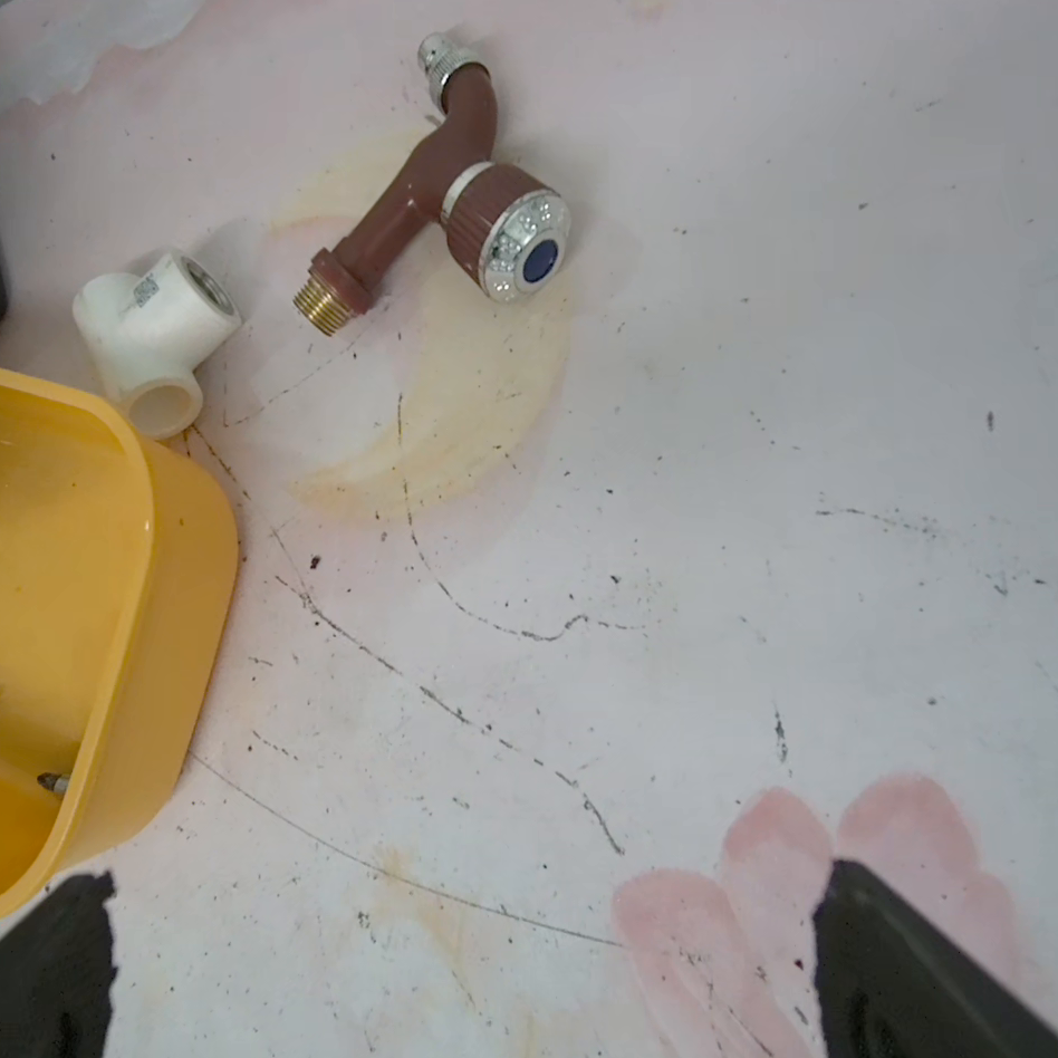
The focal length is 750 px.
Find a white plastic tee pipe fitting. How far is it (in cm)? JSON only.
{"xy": [154, 324], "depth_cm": 29.0}
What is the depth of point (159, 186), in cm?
35.2
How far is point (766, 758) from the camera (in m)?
0.220
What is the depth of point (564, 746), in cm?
24.1
